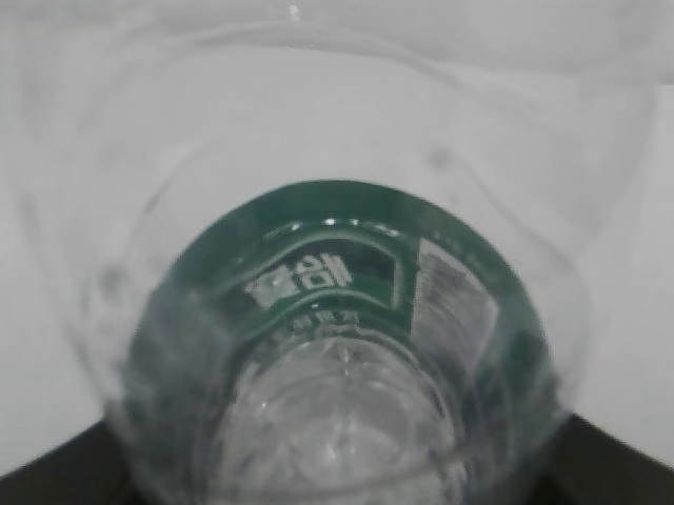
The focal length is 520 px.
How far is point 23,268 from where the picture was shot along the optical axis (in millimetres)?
191

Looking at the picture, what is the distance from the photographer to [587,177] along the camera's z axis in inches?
9.99

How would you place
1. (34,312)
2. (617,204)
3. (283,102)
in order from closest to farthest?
(34,312) < (617,204) < (283,102)

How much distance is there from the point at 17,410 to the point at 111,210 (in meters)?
0.09

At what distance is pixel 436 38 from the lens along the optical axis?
365 millimetres

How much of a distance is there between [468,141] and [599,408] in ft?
0.52

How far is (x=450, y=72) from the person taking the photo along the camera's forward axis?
344 millimetres

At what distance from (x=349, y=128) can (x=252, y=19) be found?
0.15 m

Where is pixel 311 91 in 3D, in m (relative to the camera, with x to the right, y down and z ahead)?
(-0.017, -0.087, 0.314)

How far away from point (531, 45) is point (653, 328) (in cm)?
24.3

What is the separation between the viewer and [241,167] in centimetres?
24.8

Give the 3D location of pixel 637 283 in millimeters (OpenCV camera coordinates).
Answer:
(114, 19, 198)

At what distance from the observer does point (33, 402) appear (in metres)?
0.15

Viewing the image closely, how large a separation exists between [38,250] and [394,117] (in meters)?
0.19

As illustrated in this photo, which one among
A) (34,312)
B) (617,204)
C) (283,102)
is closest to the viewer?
(34,312)

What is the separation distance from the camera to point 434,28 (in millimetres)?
361

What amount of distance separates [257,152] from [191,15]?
0.18 metres

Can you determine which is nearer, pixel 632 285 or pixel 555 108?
pixel 632 285

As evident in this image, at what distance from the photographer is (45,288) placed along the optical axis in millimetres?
184

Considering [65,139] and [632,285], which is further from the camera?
[65,139]

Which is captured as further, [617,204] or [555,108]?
[555,108]

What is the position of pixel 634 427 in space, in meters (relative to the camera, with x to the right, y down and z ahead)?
(0.086, 0.057, 0.152)

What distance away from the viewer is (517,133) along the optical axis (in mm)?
285
